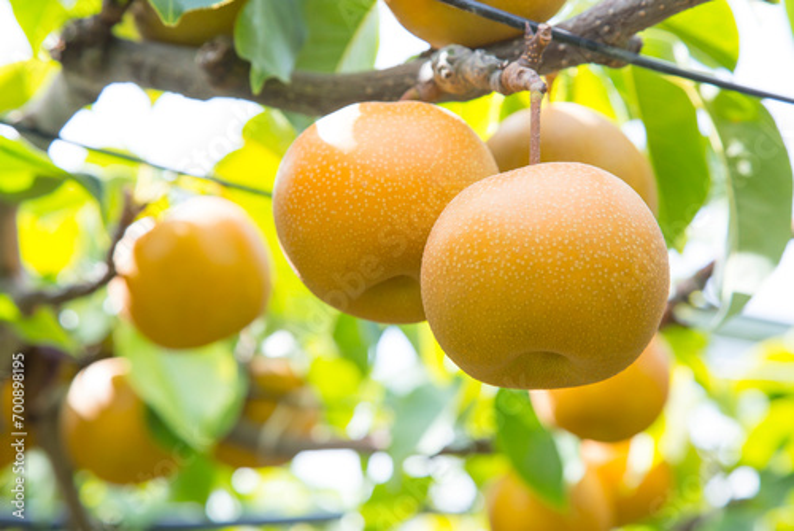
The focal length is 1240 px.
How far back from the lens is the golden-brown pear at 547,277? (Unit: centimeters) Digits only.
45.7
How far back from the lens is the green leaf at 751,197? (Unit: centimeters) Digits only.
65.2
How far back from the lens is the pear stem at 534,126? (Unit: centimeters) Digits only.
49.8
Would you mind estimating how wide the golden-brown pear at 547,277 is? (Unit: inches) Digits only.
3.6
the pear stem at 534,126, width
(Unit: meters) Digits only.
0.004
